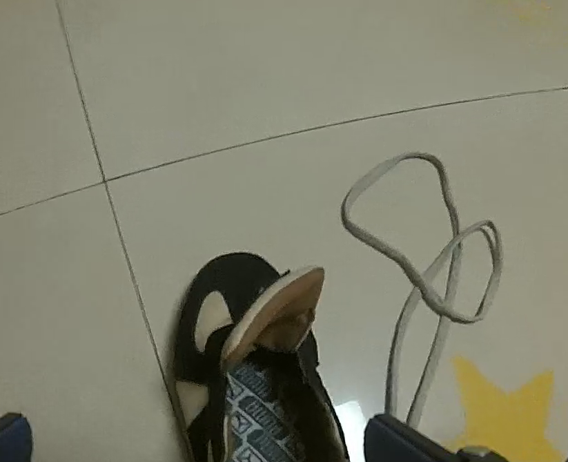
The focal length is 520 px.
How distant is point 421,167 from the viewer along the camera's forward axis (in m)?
0.515

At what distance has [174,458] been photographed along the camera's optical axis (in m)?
0.348

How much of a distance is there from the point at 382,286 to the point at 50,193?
30.9 centimetres

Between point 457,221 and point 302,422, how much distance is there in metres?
0.266

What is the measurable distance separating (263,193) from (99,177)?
15.1 cm

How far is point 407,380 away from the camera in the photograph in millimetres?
409

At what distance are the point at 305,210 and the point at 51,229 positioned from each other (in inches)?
8.93

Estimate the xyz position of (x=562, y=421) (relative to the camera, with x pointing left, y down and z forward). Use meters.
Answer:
(-0.275, 0.169, 0.417)

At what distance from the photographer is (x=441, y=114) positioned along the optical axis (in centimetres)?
55.8

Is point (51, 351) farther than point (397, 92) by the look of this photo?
No

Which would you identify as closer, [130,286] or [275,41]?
[130,286]

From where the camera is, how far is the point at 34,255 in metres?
0.402

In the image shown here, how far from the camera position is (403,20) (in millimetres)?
631

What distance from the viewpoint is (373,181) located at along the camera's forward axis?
494 mm

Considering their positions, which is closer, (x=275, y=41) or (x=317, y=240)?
(x=317, y=240)

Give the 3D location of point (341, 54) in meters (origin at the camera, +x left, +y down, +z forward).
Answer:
(-0.072, -0.205, 0.573)

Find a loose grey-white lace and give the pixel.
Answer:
(430, 252)

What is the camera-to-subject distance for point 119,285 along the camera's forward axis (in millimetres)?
404
